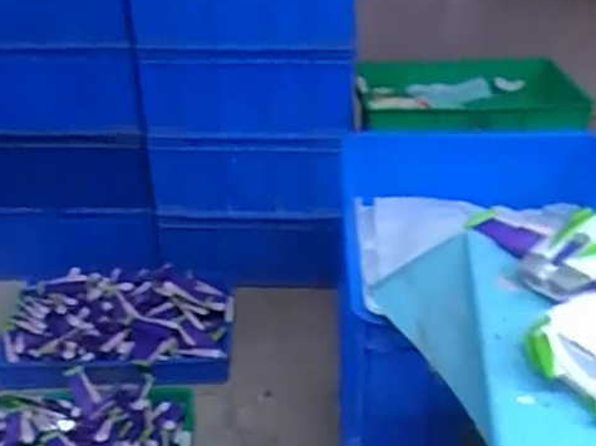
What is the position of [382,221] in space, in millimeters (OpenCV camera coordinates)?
(159, -4, 1359)

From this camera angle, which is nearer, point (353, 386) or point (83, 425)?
point (353, 386)

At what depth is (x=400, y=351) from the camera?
2.910 ft

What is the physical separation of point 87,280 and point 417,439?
99.5 cm

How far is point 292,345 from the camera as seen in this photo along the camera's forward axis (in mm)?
1600

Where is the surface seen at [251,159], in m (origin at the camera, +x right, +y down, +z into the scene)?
(-0.113, -0.155, 1.746)

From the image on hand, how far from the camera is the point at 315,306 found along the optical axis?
1.879 m

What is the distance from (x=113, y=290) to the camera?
5.486 feet

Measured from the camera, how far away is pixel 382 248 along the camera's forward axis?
1.287 m

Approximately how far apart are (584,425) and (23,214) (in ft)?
5.175

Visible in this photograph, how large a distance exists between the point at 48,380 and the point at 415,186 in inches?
34.76

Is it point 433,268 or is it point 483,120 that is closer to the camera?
point 433,268

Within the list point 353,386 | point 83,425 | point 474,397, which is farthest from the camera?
point 83,425

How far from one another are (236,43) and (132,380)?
80.3 centimetres

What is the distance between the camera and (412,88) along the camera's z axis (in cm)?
190.2

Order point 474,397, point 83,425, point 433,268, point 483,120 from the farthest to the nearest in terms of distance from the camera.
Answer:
point 483,120 > point 83,425 > point 433,268 > point 474,397

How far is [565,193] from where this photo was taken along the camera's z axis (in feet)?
4.560

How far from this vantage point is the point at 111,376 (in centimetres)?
151.2

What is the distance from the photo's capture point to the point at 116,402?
140.1 centimetres

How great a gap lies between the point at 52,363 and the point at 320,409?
588 millimetres

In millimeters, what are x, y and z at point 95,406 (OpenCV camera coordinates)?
(-395, 360, 1391)

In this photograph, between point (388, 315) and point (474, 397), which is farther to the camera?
point (388, 315)

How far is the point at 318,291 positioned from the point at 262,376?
358 millimetres
